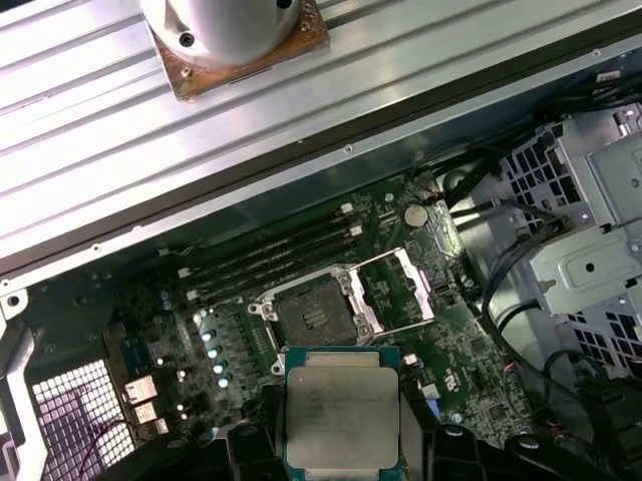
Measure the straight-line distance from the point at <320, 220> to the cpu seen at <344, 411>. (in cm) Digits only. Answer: 21.4
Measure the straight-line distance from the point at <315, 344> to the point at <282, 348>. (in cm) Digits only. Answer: 2.9
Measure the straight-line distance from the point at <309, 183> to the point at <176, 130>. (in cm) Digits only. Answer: 18.2
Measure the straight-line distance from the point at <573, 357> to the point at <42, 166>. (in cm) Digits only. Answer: 52.2
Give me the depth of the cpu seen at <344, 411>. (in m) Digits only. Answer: 0.150
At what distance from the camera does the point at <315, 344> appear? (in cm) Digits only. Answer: 33.8
